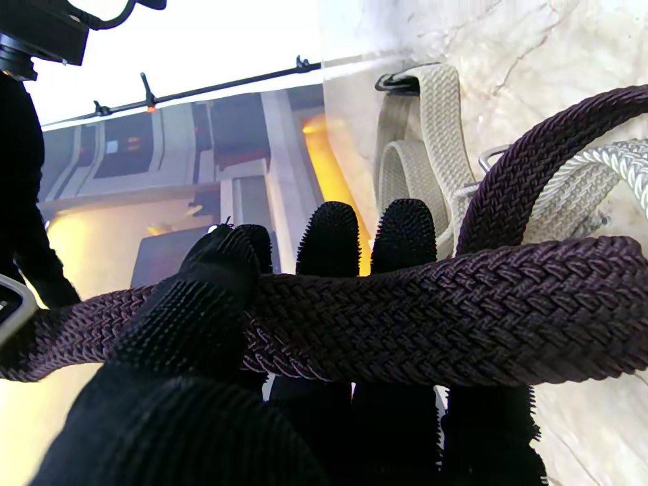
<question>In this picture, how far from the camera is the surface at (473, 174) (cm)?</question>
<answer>About 29.8 centimetres</answer>
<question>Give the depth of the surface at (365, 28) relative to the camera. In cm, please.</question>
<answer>About 48.8 centimetres</answer>
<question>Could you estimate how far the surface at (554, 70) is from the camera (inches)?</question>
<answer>About 8.1 inches</answer>
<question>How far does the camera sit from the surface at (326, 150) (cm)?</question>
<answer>About 87.7 centimetres</answer>
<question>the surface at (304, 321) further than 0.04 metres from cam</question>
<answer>Yes</answer>
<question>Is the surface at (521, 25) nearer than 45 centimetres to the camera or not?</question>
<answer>Yes</answer>
